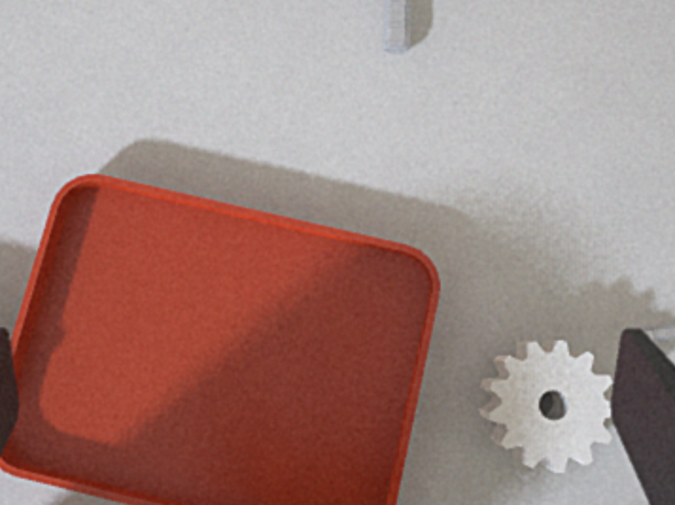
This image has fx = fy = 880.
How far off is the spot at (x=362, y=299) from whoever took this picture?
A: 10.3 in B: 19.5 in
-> A
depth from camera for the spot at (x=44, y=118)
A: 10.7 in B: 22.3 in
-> A
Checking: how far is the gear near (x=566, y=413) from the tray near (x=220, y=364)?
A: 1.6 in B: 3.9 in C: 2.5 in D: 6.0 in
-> B
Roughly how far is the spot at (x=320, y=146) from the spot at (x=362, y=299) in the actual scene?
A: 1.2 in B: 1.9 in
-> B
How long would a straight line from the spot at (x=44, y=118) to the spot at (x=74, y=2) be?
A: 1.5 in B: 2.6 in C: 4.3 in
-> A
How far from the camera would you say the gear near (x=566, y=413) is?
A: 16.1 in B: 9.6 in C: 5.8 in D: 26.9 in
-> B
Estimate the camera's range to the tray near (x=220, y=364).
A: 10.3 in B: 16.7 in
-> A
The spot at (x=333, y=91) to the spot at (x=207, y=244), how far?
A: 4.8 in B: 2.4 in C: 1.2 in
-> B
